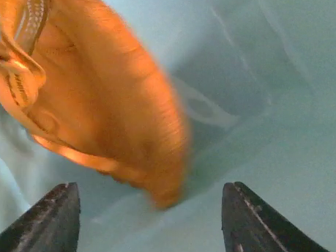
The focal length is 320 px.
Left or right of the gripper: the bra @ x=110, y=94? Left
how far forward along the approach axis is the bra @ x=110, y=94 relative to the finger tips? Approx. 3.0 in
